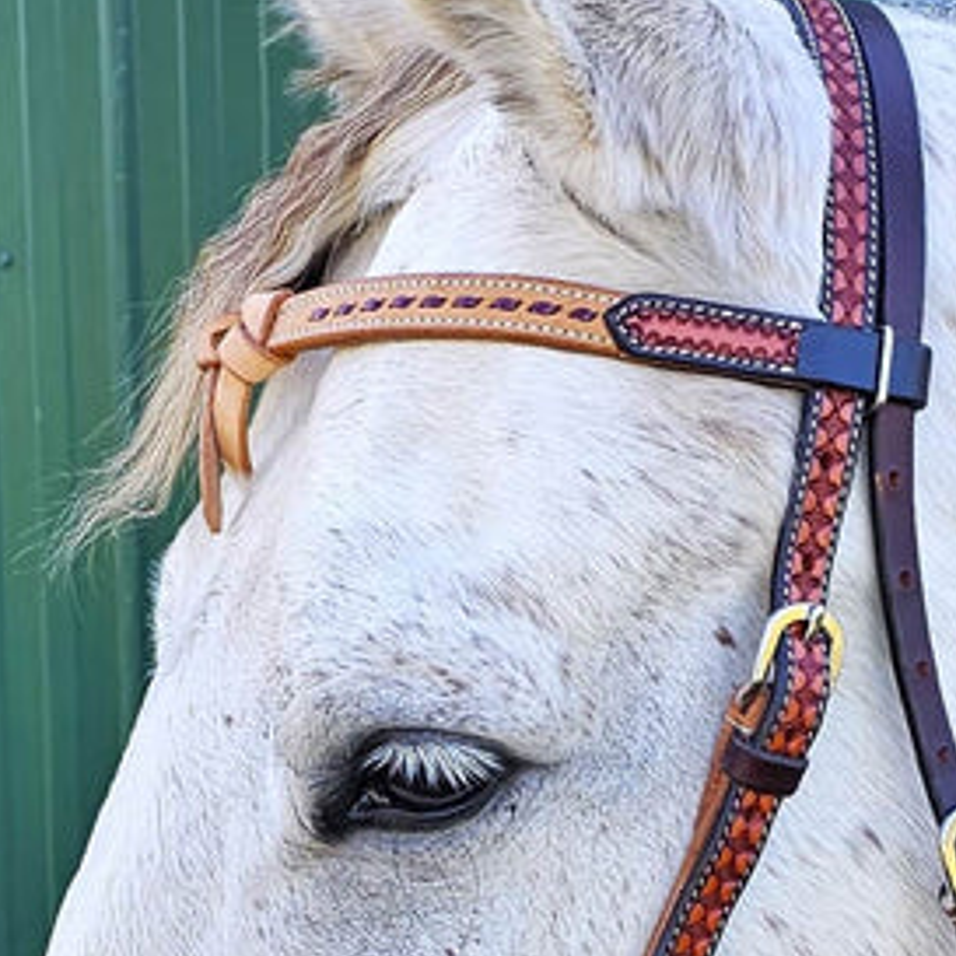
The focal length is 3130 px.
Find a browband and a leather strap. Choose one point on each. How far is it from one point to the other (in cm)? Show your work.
Browband: pixel (530, 327), depth: about 89.5 cm
Leather strap: pixel (705, 866), depth: about 88.8 cm
Gap in the image plane: about 16.2 cm
Depth gap = 89.5 - 88.8 = 0.7 cm
Total distance = sqrt(gap in the image plane^2 + depth gap^2) = sqrt(16.2^2 + 0.7^2) = 16.2 cm
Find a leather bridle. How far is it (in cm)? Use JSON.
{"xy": [747, 747], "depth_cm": 88.0}
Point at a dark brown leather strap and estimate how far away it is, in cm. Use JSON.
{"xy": [922, 691], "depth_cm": 90.0}
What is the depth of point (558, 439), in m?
0.888
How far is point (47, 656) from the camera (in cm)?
184.1
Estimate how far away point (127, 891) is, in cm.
91.2
